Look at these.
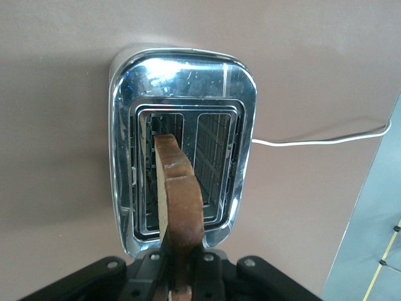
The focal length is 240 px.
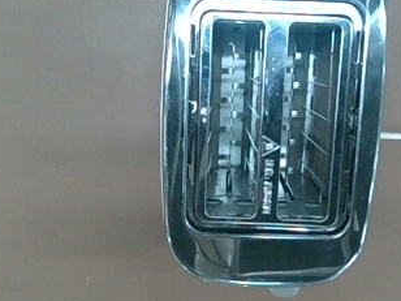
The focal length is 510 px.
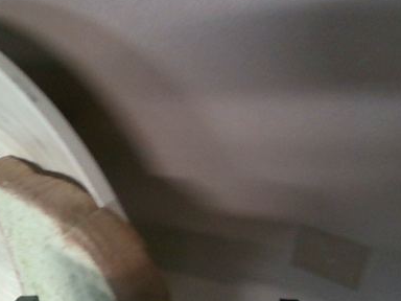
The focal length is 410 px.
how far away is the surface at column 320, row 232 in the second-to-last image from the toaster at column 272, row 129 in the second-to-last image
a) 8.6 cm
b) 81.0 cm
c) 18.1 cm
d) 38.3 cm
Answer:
a
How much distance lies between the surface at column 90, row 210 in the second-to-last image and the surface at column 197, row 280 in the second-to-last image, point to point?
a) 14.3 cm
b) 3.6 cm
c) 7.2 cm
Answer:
a
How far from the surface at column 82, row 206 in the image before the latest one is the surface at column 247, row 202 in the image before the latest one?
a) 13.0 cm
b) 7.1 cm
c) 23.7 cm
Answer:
c
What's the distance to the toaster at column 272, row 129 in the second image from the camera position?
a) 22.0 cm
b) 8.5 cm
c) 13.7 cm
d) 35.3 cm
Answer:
d
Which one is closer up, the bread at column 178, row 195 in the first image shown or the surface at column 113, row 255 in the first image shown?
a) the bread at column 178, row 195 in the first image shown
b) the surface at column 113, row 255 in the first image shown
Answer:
a
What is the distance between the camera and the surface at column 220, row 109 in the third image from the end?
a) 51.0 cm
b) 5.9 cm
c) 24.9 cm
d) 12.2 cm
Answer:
c
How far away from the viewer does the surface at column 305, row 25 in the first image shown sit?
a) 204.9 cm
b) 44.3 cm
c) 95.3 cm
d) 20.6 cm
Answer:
b
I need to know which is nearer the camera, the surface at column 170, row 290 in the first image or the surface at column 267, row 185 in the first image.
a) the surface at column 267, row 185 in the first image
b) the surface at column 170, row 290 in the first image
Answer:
b
